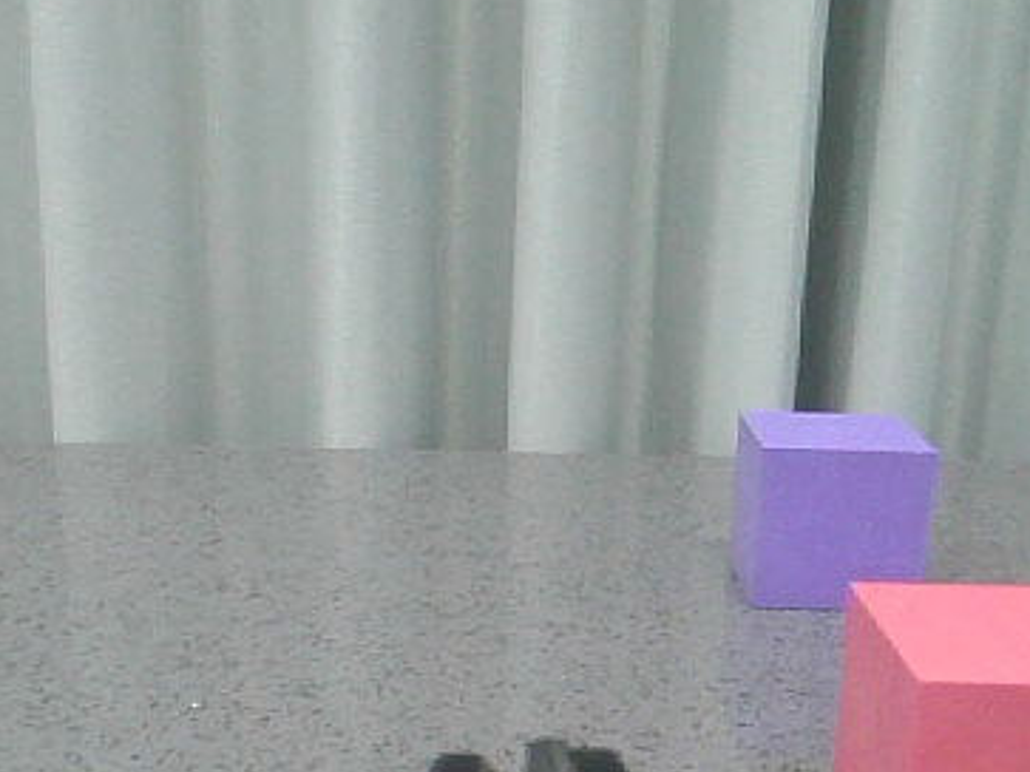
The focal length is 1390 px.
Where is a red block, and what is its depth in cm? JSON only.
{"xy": [1017, 725], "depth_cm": 28.5}
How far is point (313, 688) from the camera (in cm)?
41.4
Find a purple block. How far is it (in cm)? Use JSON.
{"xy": [835, 489], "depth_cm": 48.1}
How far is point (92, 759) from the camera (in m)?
0.369
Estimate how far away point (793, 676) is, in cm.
43.4
